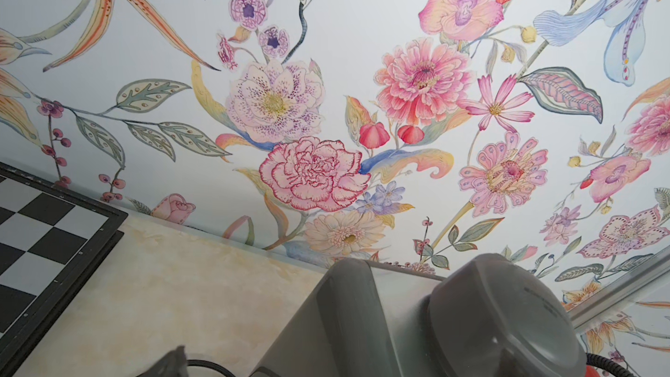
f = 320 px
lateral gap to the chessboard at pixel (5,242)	left by 33.0 cm
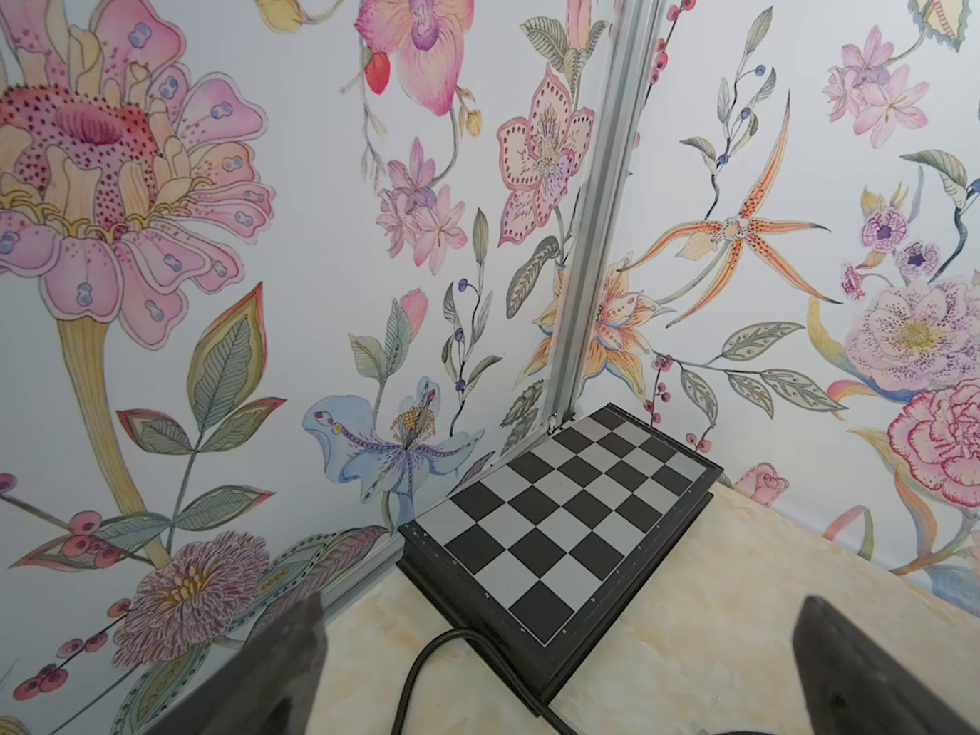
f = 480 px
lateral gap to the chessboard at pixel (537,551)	left by 2.0 cm
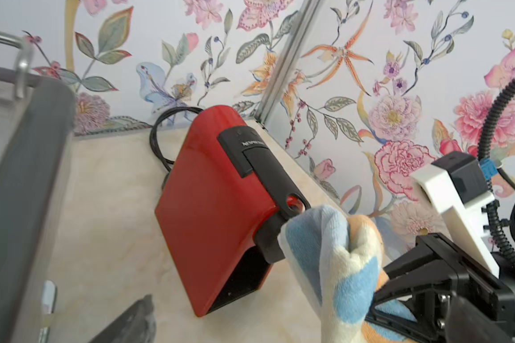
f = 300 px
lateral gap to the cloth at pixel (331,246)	right by 2.0 cm
